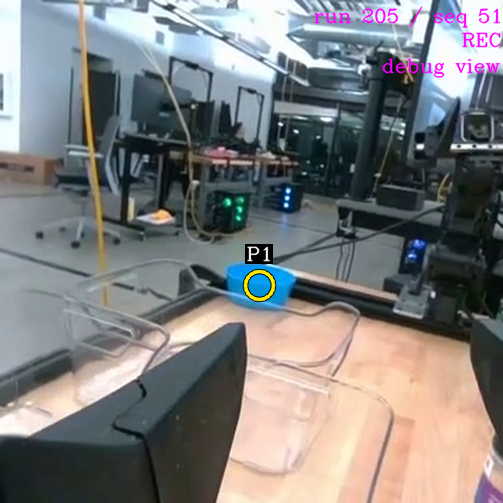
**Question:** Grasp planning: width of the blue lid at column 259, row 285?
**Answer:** The physical width of the blue lid at column 259, row 285 comes out to 0.104 m.

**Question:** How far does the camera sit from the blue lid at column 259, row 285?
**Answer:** In camera coordinates, the blue lid at column 259, row 285 has a depth of 0.722 m.

